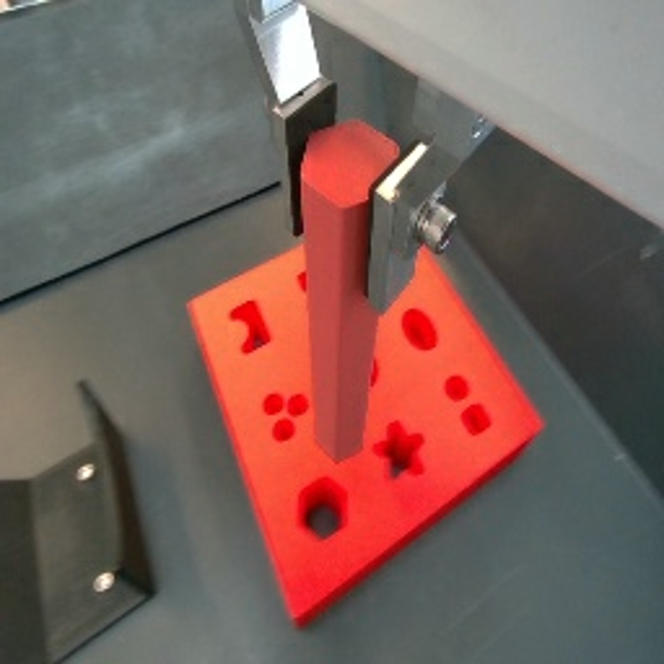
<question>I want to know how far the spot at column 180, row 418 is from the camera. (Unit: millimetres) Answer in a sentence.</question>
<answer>From the viewpoint of this photo, the spot at column 180, row 418 is 378 mm away.</answer>
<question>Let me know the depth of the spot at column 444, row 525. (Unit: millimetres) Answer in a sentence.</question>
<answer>The camera sees the spot at column 444, row 525 at a depth of 341 mm.</answer>
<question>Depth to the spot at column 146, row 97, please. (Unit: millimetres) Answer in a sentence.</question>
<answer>The photo places the spot at column 146, row 97 at a depth of 459 mm.</answer>
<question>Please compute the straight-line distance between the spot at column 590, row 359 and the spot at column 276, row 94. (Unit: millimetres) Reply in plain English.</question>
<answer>Straight-line distance, the spot at column 590, row 359 to the spot at column 276, row 94: 377 mm.</answer>
